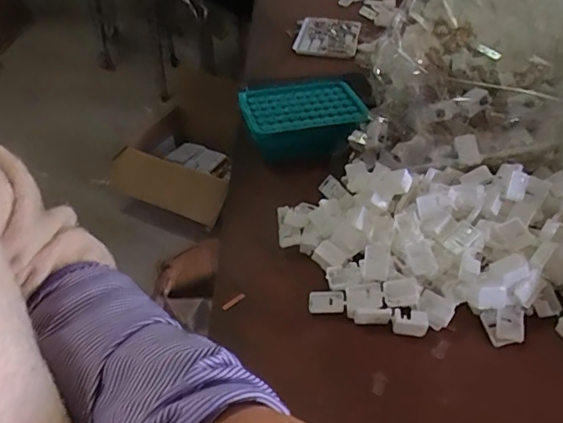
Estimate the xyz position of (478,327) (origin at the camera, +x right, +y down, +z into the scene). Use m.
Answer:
(0.157, 0.092, 0.406)

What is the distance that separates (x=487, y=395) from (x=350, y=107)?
0.338 meters

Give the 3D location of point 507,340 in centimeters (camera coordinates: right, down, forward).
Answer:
(17.5, 10.0, 39.5)

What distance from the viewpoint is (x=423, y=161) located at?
1.527 ft

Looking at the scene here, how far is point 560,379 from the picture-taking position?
372 millimetres

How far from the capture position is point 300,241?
0.454m

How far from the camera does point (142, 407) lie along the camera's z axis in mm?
249

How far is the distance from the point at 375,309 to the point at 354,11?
0.701 m

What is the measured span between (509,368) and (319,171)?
25.8 centimetres

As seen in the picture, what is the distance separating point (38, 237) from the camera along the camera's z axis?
340mm

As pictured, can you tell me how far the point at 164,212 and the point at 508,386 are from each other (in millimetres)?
1239

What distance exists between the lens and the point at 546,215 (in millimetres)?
440

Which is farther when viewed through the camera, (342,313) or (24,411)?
(342,313)

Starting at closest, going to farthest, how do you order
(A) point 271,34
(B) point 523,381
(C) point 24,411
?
(C) point 24,411
(B) point 523,381
(A) point 271,34

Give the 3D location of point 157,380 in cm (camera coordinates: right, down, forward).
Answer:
(-6.2, 8.5, 25.6)

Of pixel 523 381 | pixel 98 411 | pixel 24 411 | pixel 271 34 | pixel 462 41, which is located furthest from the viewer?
pixel 271 34

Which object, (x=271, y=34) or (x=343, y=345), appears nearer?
(x=343, y=345)

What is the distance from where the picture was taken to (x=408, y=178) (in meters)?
0.427

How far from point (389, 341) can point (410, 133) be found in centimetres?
21.4

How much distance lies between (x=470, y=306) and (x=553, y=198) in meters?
0.119

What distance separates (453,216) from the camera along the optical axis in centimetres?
43.4

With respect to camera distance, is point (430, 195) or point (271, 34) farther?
point (271, 34)

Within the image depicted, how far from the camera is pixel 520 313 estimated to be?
40.6 centimetres
